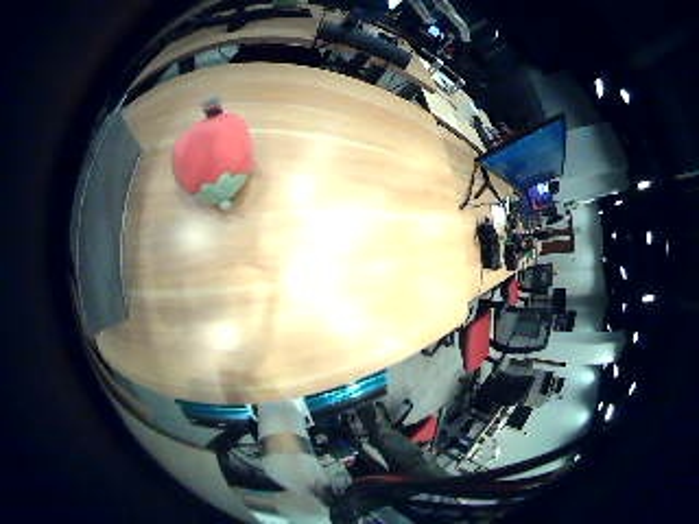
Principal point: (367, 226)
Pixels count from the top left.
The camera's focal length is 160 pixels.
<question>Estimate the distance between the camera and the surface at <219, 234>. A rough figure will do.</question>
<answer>about 19 cm</answer>
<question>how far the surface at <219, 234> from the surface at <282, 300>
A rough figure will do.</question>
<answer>about 14 cm</answer>
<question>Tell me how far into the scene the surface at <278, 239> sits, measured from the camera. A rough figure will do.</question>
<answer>about 23 cm</answer>
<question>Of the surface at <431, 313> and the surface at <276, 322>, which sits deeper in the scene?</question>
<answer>the surface at <431, 313></answer>
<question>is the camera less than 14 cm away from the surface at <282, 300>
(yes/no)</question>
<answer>no</answer>
